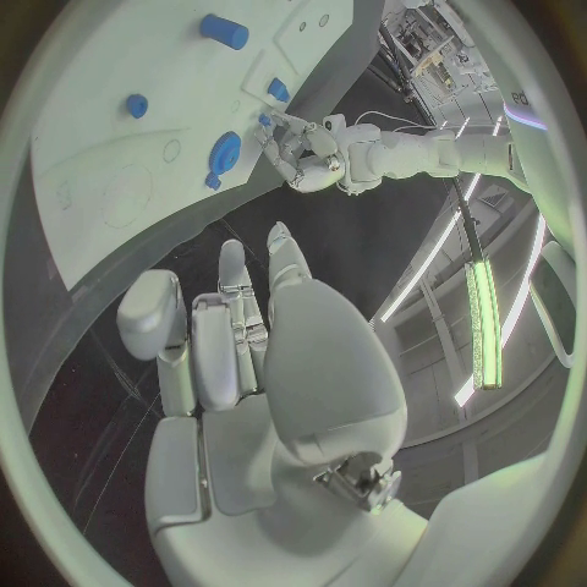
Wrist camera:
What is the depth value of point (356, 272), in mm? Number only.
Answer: 1073
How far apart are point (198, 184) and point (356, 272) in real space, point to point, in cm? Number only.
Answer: 105.0
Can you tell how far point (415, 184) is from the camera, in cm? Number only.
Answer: 78.5
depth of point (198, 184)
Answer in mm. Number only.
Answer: 224
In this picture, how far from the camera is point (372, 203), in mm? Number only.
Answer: 882
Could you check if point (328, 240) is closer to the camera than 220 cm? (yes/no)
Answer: Yes.
